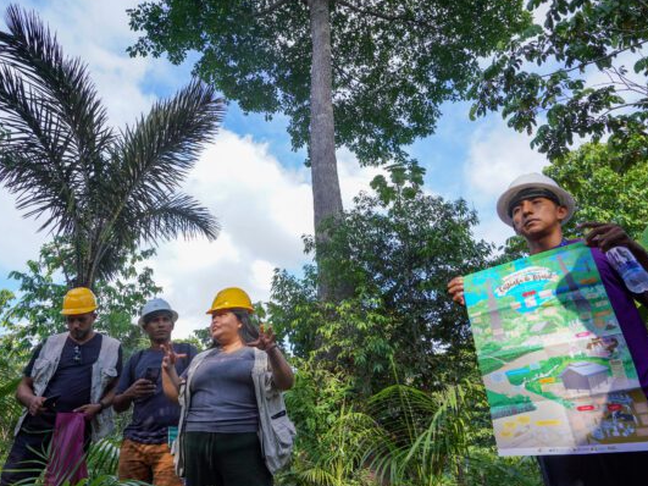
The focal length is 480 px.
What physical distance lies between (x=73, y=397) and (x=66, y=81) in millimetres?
4712

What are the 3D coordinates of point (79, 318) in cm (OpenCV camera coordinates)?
(-173, 53, 329)

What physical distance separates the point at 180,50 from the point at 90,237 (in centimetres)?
833

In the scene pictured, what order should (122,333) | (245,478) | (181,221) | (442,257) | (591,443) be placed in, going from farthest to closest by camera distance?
(122,333) > (181,221) > (442,257) > (245,478) > (591,443)

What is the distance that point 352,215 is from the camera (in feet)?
22.6

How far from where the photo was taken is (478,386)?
15.7 ft

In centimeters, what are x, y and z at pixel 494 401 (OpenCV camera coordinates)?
(58, 54, 166)

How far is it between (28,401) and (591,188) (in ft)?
39.5

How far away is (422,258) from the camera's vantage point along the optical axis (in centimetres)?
636

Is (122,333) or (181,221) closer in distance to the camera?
(181,221)

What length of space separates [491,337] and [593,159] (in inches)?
465

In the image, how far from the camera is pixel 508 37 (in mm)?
11560

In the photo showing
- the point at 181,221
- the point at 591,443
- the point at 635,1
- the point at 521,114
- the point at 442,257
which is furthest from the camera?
the point at 181,221

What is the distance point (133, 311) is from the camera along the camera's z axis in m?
12.7

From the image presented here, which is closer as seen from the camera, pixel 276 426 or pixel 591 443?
pixel 591 443

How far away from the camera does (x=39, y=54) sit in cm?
595

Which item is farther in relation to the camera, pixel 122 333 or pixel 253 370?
pixel 122 333

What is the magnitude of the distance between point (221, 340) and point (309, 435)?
304 centimetres

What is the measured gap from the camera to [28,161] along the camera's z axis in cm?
592

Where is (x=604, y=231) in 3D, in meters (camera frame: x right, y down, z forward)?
(0.89, -0.03, 1.59)

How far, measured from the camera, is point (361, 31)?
44.0 feet

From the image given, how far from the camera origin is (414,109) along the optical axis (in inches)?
554

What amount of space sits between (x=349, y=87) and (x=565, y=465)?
13353 mm
